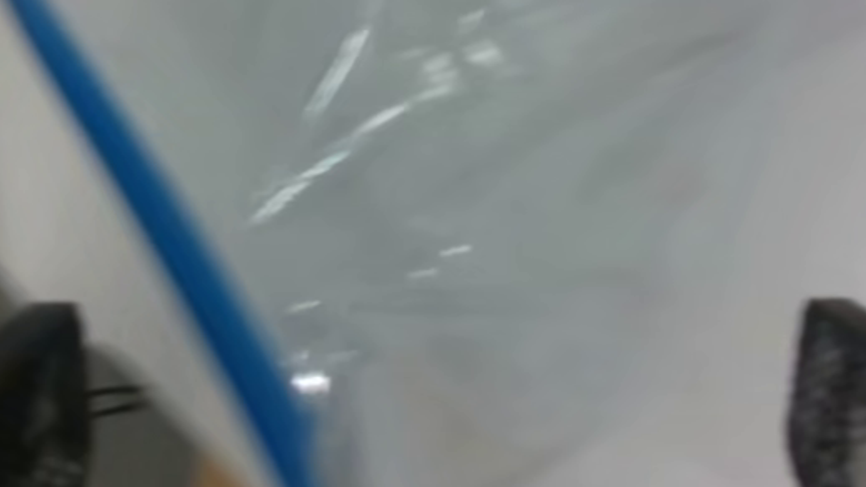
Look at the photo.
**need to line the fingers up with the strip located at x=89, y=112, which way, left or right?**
left

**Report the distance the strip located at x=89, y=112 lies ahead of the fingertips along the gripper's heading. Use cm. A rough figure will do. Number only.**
28

